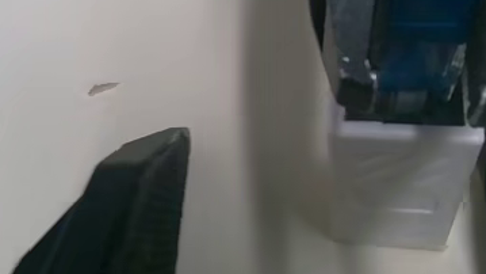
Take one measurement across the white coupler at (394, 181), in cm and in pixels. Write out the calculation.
Physical size ≈ 2.2 cm
Edge pixels: (328, 171), (463, 193)
Size in the image = √((463 − 328)² + (193 − 171)²) = 137 px
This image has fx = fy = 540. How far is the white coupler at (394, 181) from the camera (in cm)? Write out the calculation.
Distance from the camera = focal length × physical size ÷ size in the image = 540 × 2.2 ÷ 137 = 8.7 cm
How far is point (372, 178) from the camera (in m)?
0.080
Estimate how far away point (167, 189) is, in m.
0.089
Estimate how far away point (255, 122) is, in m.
0.111
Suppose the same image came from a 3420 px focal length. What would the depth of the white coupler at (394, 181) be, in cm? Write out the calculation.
Distance from the camera = focal length × physical size ÷ size in the image = 3420 × 2.2 ÷ 137 = 54.9 cm
